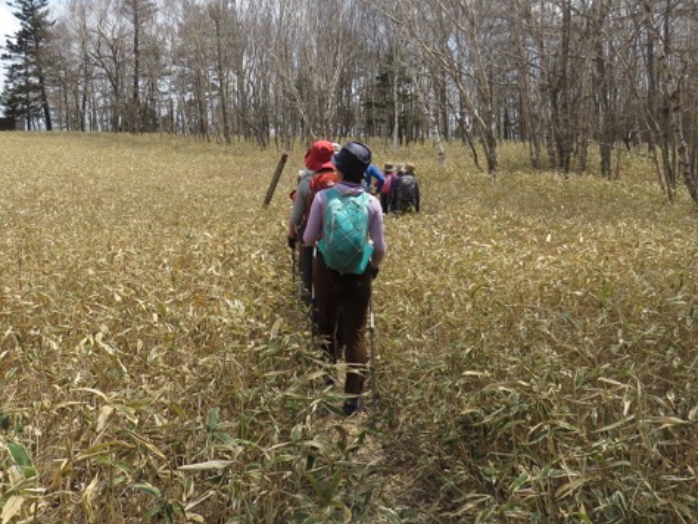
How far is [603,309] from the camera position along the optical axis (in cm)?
486

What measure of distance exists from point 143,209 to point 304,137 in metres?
27.5

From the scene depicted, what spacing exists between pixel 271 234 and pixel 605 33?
501 inches

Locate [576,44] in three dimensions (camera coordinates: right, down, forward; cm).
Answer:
(772, -748, 1989)

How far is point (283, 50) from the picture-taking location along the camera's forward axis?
101 ft

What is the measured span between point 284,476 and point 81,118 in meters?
62.6

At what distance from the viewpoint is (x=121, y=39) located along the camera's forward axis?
153 ft

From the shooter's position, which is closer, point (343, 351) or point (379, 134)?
point (343, 351)

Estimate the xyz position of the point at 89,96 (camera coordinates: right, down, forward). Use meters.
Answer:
(-28.21, -17.98, 59.42)

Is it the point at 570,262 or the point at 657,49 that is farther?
the point at 657,49

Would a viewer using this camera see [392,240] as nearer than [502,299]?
No

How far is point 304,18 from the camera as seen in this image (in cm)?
3142

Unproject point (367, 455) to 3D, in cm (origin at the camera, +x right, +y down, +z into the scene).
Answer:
(10, 119, 374)

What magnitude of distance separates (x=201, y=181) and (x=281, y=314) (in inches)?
478

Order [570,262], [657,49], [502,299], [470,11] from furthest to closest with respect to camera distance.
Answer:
[470,11] > [657,49] > [570,262] > [502,299]

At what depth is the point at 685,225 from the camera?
29.6 feet

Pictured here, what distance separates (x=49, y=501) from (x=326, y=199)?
8.37 ft

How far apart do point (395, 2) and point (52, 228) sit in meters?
16.0

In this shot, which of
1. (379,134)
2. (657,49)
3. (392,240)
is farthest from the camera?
(379,134)

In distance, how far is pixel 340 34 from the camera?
31.6 meters

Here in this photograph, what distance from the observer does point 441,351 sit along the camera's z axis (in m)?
4.39

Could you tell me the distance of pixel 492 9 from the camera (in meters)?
24.7

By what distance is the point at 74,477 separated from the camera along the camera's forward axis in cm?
271
